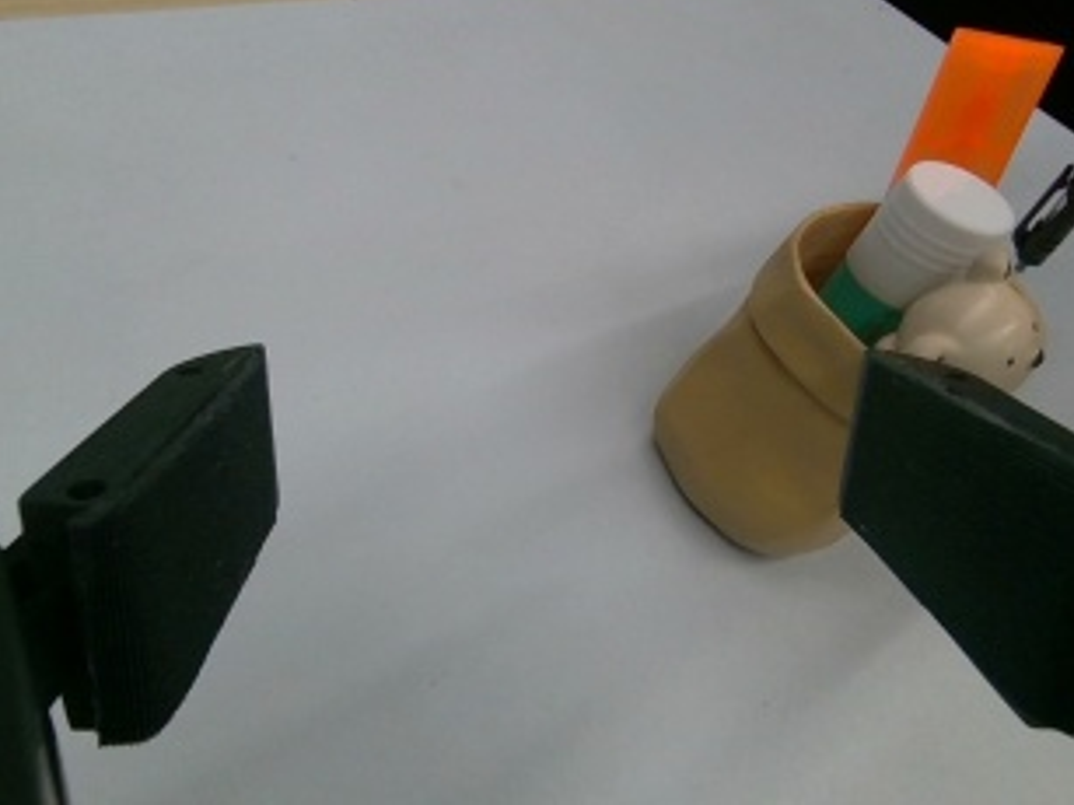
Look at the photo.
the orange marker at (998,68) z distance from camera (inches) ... 7.3
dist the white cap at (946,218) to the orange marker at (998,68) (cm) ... 5.3
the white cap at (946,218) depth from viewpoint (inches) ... 6.5
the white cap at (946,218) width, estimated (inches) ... 0.9
